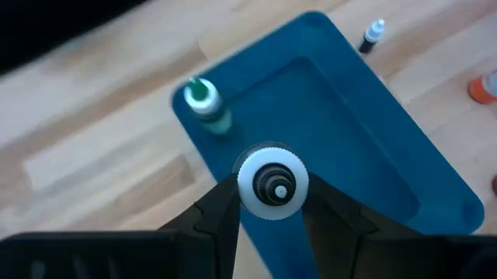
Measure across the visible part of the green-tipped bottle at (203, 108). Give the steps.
Physical span ≈ 2.8 cm
Opposite edges: (195, 115), (220, 97)
Apparent span = √((220 − 195)² + (115 − 97)²) = 31 px
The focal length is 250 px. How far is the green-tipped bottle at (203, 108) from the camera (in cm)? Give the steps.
Distance = focal length × physical span ÷ apparent span = 250 × 2.8 ÷ 31 = 22.6 cm
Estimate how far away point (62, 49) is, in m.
0.35
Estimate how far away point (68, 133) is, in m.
0.32
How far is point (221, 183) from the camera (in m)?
0.09
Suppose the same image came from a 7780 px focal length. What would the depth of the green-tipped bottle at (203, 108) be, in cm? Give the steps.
Distance = focal length × physical span ÷ apparent span = 7780 × 2.8 ÷ 31 = 702.7 cm
